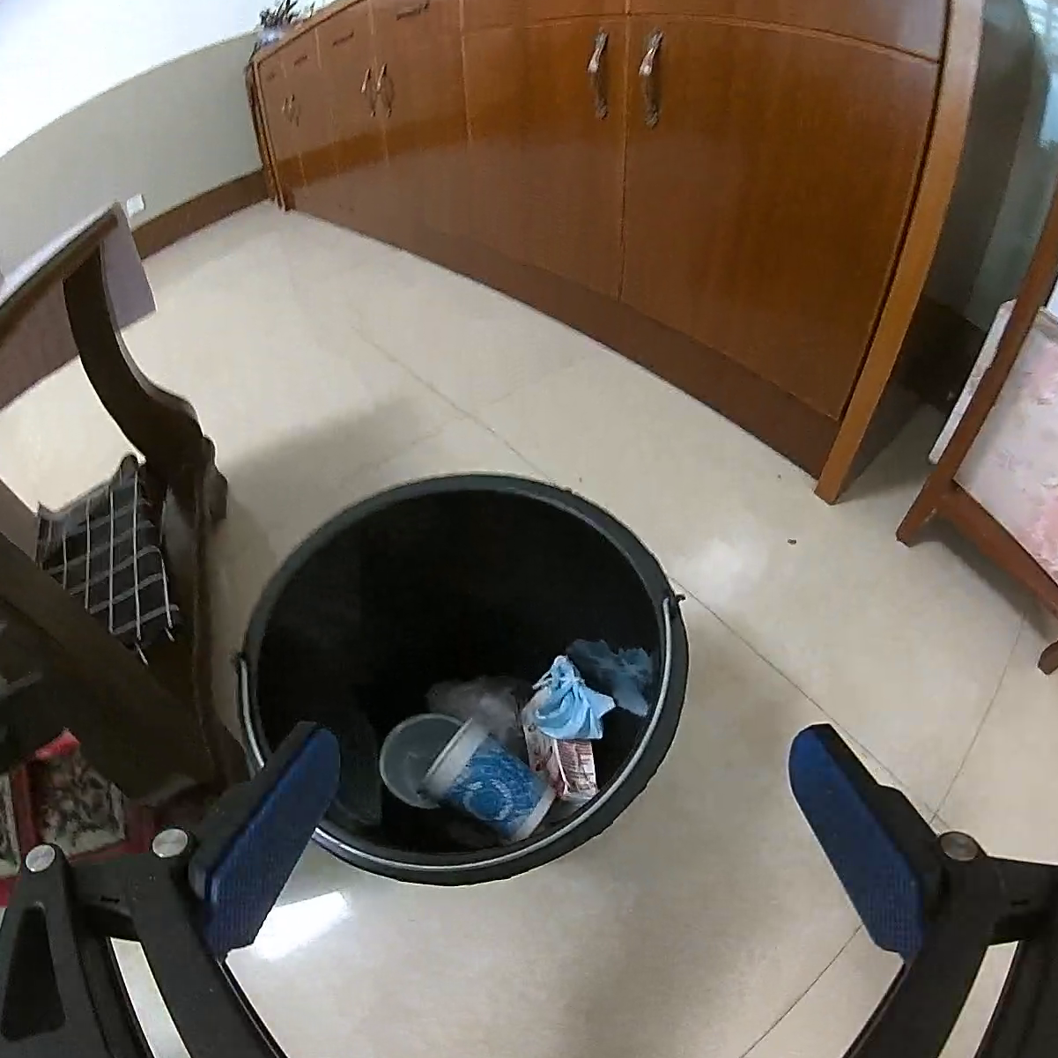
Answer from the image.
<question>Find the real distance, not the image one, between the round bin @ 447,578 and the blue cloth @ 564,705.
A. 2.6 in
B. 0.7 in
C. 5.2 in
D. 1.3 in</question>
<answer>C</answer>
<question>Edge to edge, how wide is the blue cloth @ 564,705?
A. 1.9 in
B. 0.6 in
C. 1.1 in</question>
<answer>A</answer>
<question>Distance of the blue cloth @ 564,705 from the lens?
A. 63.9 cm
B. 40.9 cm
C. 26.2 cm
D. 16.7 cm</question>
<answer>B</answer>
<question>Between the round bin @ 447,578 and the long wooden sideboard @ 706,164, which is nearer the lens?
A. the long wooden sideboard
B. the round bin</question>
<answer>B</answer>
